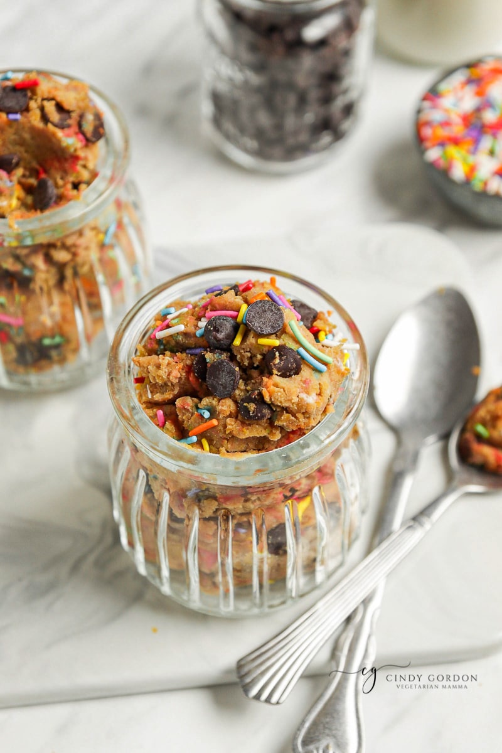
Q: Determine whether the edible cookie dough at column 238, row 368 is narrower than 0.03 metres. (yes/no)
A: no
Q: How wide do my fingers need to spread to hold the glass jar at column 238, row 498?
A: 0.074 metres
Q: gripper aperture needed for the jar rim at column 245, row 462?
A: 0.069 metres
Q: I'd like the distance from the camera to the jar rim at column 245, row 462.
A: 0.343 metres
